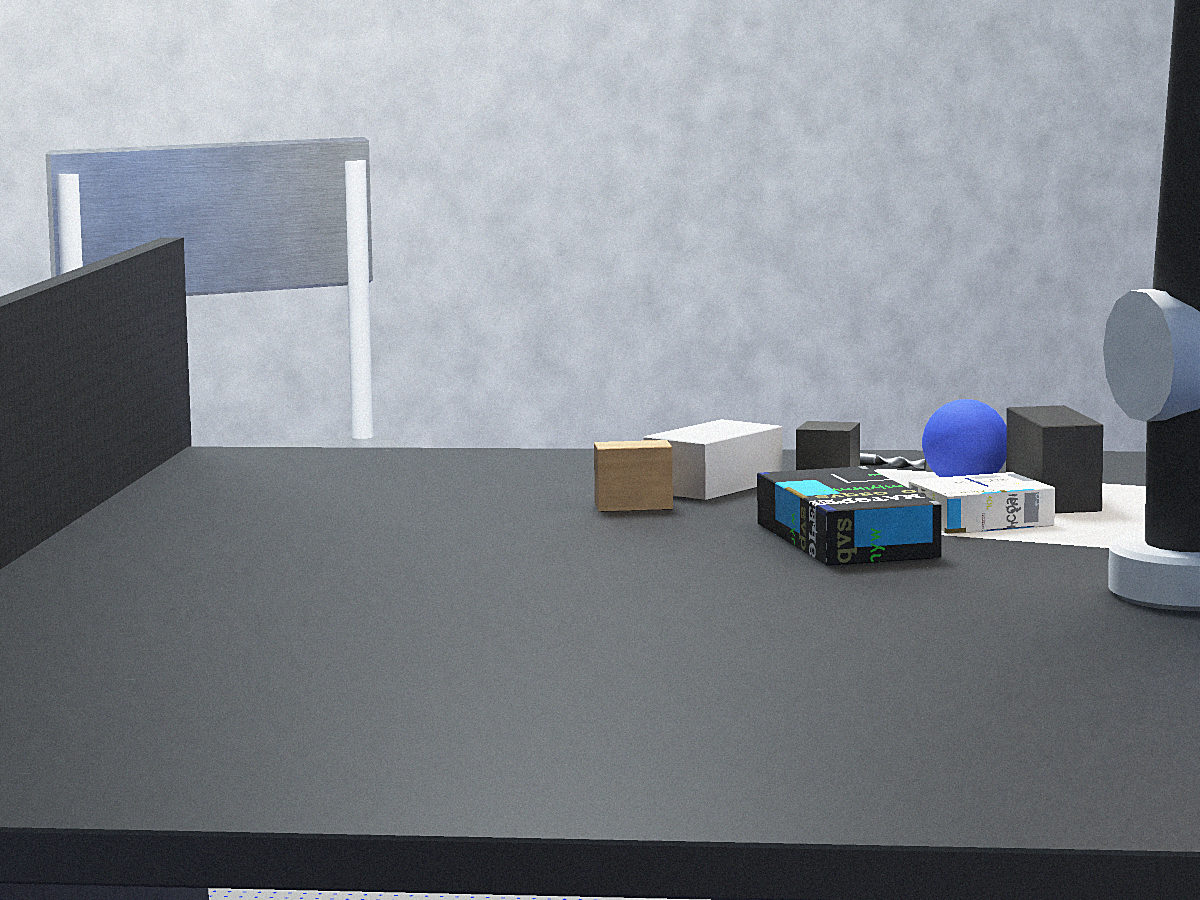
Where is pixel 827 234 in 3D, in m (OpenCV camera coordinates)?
(0.398, -0.377, 5.151)

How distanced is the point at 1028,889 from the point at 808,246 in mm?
3761

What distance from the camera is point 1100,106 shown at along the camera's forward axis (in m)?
5.37

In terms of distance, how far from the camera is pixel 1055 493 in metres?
2.25

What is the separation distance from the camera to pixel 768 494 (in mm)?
2200

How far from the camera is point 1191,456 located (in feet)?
6.32

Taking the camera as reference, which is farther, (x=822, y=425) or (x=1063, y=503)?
(x=822, y=425)

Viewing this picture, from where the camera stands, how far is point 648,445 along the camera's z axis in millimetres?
2295

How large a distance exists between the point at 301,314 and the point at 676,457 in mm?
2462

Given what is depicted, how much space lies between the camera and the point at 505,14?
481.9 cm

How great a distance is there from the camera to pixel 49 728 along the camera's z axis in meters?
1.67

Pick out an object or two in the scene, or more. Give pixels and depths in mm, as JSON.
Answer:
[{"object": "ball", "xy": [965, 439], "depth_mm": 2339}]

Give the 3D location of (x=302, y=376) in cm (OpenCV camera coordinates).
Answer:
(-48.0, -11.9, 475.2)

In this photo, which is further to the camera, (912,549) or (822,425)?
(822,425)

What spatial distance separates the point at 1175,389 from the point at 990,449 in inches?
17.82

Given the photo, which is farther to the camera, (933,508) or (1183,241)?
(933,508)

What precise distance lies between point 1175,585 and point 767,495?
38.2 cm

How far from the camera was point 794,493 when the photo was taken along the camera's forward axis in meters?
2.14
